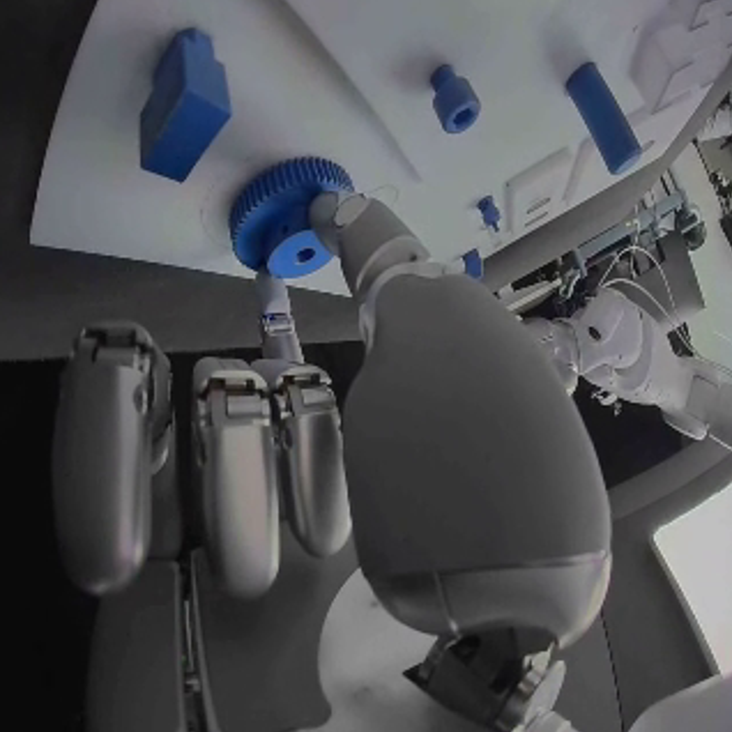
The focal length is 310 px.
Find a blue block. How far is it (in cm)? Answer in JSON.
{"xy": [185, 109], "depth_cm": 5.1}
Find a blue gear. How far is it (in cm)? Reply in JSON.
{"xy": [270, 226], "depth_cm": 12.8}
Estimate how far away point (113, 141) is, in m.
0.07
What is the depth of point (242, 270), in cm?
17.5
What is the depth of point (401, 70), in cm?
7.8
